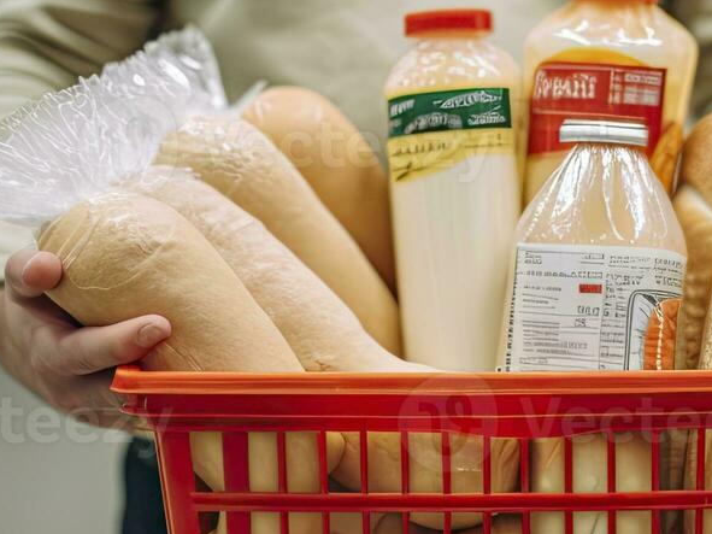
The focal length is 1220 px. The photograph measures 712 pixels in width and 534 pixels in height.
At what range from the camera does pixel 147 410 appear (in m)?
0.71

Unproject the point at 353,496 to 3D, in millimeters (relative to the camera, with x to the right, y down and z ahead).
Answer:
(0, 127, 697)

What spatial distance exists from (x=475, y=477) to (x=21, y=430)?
359 centimetres

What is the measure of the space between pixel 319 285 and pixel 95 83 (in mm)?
229

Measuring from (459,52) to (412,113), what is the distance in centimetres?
6

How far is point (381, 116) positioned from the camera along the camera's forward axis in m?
1.19

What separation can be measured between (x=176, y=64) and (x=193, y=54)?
46mm

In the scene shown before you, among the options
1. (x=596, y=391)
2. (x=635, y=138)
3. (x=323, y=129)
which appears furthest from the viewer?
(x=323, y=129)

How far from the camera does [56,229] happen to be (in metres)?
0.79

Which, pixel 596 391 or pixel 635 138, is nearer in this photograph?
pixel 596 391

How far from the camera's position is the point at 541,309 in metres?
0.76

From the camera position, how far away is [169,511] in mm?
738

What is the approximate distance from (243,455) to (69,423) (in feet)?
11.5

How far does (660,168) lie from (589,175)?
0.41 ft

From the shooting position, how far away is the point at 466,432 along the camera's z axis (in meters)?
0.69

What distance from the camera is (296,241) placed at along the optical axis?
0.90 metres

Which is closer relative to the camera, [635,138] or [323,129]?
[635,138]

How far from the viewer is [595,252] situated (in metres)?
0.74

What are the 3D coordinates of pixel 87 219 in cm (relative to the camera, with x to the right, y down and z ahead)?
(-16, -3, 77)

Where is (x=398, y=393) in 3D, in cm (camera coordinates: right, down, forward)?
(2, 7, 67)

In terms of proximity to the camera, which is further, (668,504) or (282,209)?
(282,209)

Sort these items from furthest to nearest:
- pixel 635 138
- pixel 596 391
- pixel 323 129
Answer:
pixel 323 129 > pixel 635 138 > pixel 596 391

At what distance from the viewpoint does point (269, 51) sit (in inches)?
47.6
